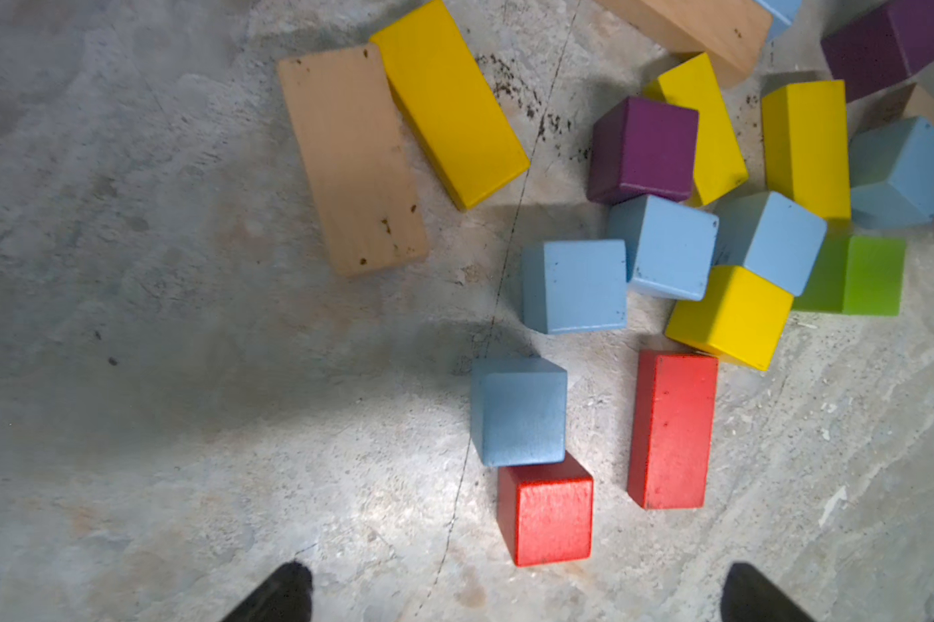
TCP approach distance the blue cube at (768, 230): 10 centimetres.
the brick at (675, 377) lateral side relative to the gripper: Right.
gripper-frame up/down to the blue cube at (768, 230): 4 centimetres up.
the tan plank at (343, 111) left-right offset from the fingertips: 5 centimetres left.
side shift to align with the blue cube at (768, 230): 10 centimetres right.
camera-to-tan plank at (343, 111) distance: 13 centimetres.
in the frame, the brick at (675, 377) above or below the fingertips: Above.
